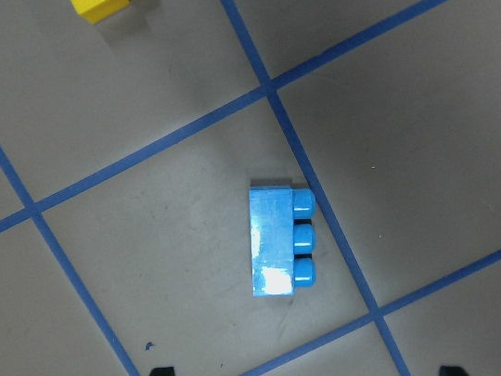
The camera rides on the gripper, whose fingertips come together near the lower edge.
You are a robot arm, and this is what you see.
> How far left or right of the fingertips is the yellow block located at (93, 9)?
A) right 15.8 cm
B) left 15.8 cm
B
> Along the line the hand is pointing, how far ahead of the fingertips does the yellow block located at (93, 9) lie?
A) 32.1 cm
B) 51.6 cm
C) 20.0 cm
C
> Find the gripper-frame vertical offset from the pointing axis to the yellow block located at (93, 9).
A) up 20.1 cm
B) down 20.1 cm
A
